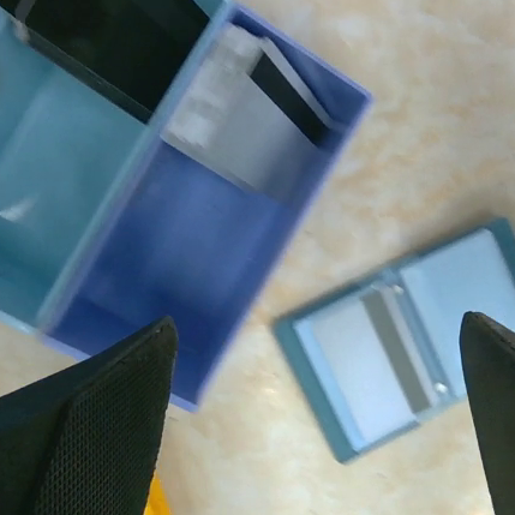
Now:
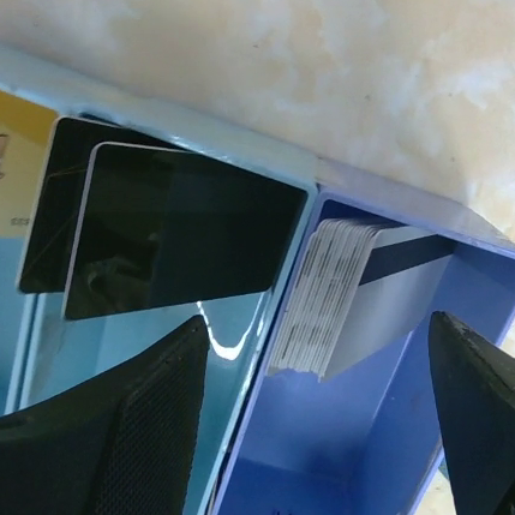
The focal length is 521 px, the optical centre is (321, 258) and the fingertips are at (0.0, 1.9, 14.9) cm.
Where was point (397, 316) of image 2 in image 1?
[268, 158]
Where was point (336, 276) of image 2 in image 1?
[232, 66]
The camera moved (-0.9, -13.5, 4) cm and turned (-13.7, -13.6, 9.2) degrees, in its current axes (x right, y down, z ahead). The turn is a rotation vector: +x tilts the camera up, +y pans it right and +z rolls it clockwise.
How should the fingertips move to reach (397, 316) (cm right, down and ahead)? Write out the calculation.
Same point in image 1: (268, 158)
Lens distortion: small
Without the rotation = (268, 158) rotated by (13.7, 13.6, -9.2) degrees = (366, 20)
Disparity in y = 20 - 316 = -296 px
Pixels from centre = 20 - 258 = -238 px
Depth = (focal length · move down - pixels from centre · move ahead) / disparity = (521 · (-13.5) - (-238) · 4) / (-296) = (-7033.5 - (-952)) / (-296) = -6081.5 / (-296) = 20.5 cm
Right of the camera = (x - centre x) · depth / focal length = (397 - 321) · 20.5 / 521 = 3.0 cm
Down from the camera = (y - centre y) · depth / focal length = (316 - 258) · 20.5 / 521 = 2.3 cm
Offset = (right, down, depth) - fingertips = (3.0, 2.3, 20.5) - (0.0, 1.9, 14.9) = (3.0, 0.4, 5.6) cm
Between the fingers? no
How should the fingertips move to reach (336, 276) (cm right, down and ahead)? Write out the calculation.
Same point in image 1: (232, 66)
Lens distortion: small
Without the rotation = (232, 66) rotated by (13.7, 13.6, -9.2) degrees = (310, -77)
Disparity in y = -77 - 276 = -353 px
Pixels from centre = -77 - 258 = -335 px
Depth = (focal length · move down - pixels from centre · move ahead) / disparity = (521 · (-13.5) - (-335) · 4) / (-353) = (-7033.5 - (-1340)) / (-353) = -5693.5 / (-353) = 16.1 cm
Right of the camera = (x - centre x) · depth / focal length = (336 - 321) · 16.1 / 521 = 0.5 cm
Down from the camera = (y - centre y) · depth / focal length = (276 - 258) · 16.1 / 521 = 0.6 cm
Offset = (right, down, depth) - fingertips = (0.5, 0.6, 16.1) - (0.0, 1.9, 14.9) = (0.5, -1.3, 1.2) cm
Between the fingers? no
